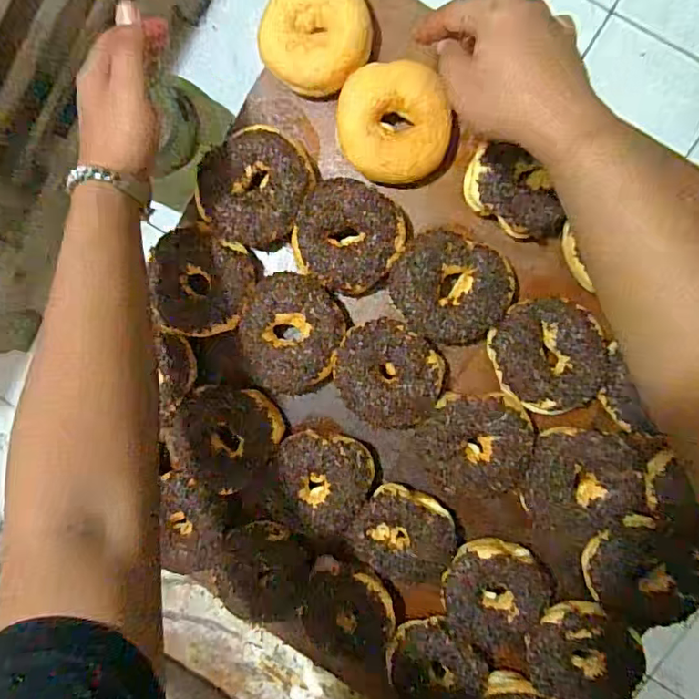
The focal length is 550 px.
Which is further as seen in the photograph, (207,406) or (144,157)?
(207,406)

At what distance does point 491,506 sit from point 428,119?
13.24 inches

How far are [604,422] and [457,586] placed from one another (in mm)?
196

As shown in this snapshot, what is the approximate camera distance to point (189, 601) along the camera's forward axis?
0.56 m

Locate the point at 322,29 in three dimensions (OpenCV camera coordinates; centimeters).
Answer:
(-2.4, -26.9, 47.8)

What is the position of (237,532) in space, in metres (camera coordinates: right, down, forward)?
(-0.107, 0.175, 0.512)

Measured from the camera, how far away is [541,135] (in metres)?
0.34

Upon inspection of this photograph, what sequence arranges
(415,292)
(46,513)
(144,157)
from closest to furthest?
(46,513) < (144,157) < (415,292)

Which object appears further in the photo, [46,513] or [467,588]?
[467,588]

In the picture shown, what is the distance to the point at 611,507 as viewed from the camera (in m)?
0.47

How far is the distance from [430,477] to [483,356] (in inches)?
4.70

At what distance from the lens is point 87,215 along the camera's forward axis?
0.37 m

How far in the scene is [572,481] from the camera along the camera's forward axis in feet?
1.57

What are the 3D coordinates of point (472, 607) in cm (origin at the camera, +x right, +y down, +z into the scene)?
(11.1, 23.4, 48.8)

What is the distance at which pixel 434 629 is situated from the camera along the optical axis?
0.51 m

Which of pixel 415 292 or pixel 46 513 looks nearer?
pixel 46 513

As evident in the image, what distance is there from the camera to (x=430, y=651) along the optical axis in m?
0.51

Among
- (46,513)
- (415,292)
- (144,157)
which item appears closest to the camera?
(46,513)

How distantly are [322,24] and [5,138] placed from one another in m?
0.95

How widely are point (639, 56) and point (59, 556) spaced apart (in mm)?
1485

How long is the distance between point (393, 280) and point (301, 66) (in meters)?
0.19

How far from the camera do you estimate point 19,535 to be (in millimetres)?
286

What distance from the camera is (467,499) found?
19.31 inches
